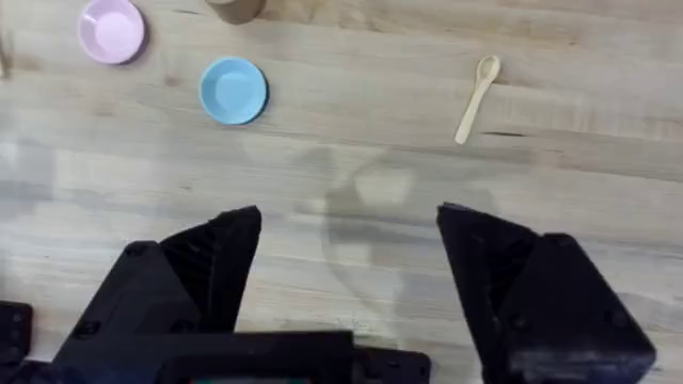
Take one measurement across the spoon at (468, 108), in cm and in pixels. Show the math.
Actual span ≈ 11.0 cm
Opposite edges: (453, 140), (494, 56)
Apparent span = √((494 − 453)² + (140 − 56)²) = 93 px
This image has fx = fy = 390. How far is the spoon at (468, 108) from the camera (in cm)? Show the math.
Depth = focal length × actual span / apparent span = 390 × 11.0 / 93 = 46.1 cm
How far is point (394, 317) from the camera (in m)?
0.478
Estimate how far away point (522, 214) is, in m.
0.469
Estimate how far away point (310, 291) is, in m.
0.479
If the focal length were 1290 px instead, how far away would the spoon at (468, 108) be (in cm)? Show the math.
Depth = focal length × actual span / apparent span = 1290 × 11.0 / 93 = 152.6 cm
